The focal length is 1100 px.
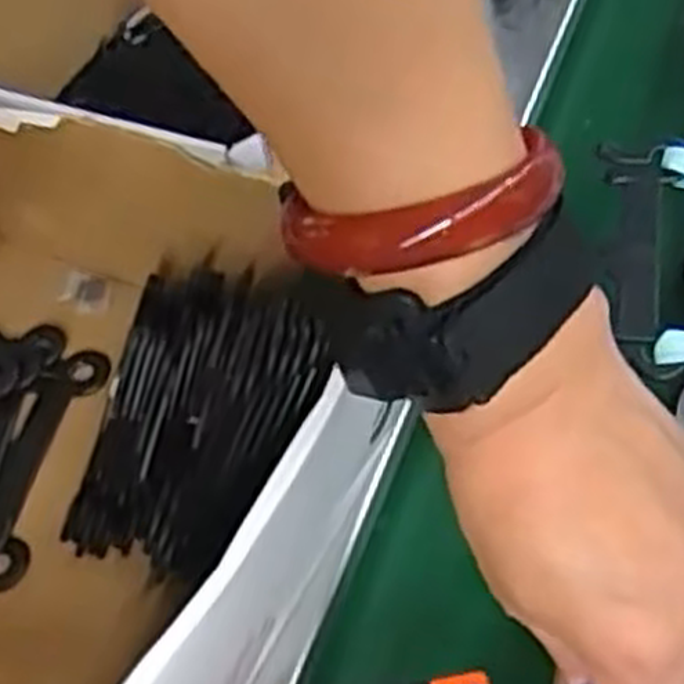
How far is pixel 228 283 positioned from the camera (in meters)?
0.454

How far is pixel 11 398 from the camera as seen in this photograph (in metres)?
0.470

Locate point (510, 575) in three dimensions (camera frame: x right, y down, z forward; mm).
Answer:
(44, 60, 281)

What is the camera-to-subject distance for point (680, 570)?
10.61 inches

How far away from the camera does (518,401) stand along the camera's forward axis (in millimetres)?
271

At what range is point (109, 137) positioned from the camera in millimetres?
429

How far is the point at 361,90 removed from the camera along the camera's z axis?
0.237 meters

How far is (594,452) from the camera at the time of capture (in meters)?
0.272

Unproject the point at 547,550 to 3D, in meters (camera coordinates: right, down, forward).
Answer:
(0.051, 0.052, 0.270)

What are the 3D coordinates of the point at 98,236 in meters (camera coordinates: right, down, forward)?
(-0.104, -0.046, 0.485)

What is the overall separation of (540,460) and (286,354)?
10.7 cm

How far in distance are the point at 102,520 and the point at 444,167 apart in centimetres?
20.9

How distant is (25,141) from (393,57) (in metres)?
0.253

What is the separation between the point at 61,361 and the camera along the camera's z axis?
47.8cm

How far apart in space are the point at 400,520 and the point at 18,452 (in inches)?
6.22

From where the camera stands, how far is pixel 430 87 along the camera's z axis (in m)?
0.241
